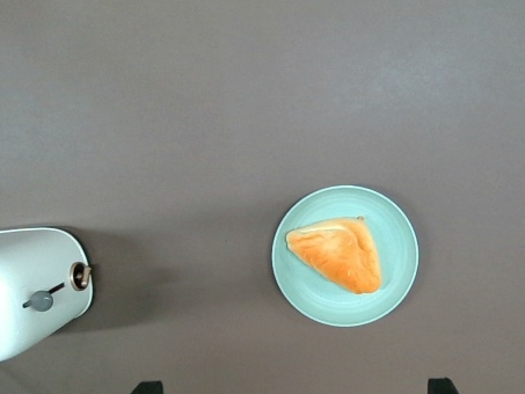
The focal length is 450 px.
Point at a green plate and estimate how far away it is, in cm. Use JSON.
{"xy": [399, 234], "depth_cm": 62.0}
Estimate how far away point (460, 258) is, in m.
0.635
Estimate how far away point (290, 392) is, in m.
0.673
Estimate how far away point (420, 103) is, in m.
0.595
